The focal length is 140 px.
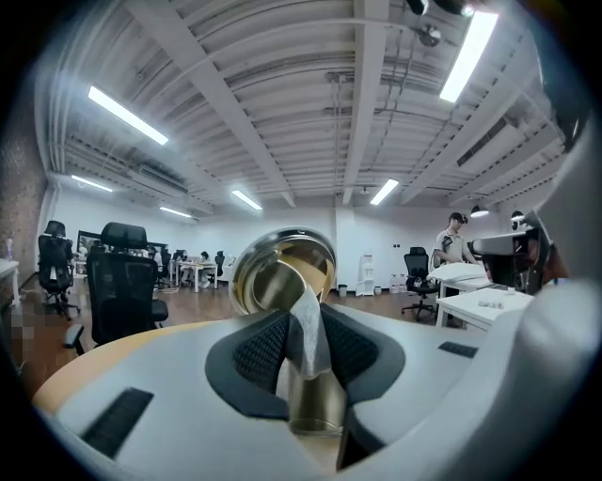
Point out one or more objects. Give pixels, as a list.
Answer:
- white tea bag (308,333)

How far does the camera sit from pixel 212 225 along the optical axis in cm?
448.2

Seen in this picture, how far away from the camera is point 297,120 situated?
1.699 m

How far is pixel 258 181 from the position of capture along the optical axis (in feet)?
11.095

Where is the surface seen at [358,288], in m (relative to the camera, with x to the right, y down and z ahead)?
(1.500, 1.362, 3.594)

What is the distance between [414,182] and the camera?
3024 mm

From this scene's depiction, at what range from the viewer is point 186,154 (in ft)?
6.729

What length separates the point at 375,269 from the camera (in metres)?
3.830

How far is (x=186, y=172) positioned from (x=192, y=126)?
1.122 meters

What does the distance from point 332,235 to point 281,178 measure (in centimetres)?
216.0

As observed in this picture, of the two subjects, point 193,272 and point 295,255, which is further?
point 193,272

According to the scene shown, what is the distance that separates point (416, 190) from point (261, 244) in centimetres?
438.4

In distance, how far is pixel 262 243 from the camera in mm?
136

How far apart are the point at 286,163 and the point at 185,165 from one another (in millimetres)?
2090

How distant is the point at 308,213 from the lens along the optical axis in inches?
171.38

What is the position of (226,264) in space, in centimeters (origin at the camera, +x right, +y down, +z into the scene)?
(-248.3, 82.8, 421.1)

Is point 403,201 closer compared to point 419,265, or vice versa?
point 419,265

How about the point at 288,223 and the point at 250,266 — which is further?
the point at 288,223
